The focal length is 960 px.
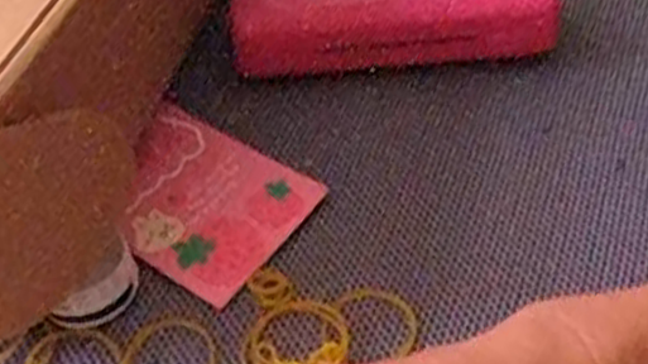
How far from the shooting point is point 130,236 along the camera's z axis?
380 mm

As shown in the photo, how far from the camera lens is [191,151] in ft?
1.345

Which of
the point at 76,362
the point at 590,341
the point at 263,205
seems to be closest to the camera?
the point at 590,341

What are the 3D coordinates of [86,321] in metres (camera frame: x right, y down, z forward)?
(-0.088, 0.051, 0.356)

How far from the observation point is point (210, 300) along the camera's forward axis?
0.364m

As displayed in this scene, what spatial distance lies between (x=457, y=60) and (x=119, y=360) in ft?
0.615

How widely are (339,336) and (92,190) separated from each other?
110 mm

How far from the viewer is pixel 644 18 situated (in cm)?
44.6

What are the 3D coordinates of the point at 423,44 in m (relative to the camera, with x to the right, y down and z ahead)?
(0.043, -0.059, 0.411)

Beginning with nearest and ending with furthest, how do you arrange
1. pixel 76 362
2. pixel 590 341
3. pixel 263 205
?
pixel 590 341 < pixel 76 362 < pixel 263 205

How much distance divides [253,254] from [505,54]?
0.462 feet

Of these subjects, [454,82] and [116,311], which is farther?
[454,82]

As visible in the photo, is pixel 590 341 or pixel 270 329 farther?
pixel 270 329

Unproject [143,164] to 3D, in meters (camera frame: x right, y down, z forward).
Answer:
(-0.077, -0.007, 0.407)

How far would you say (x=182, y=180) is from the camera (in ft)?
1.317

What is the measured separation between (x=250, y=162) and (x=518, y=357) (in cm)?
18.1

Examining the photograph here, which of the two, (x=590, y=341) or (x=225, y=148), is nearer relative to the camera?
(x=590, y=341)

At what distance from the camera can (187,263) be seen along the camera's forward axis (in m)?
0.375

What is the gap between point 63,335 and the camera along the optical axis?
0.354 meters

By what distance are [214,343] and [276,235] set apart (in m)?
0.050

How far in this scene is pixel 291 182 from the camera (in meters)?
0.392

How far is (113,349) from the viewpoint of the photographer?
1.148 ft
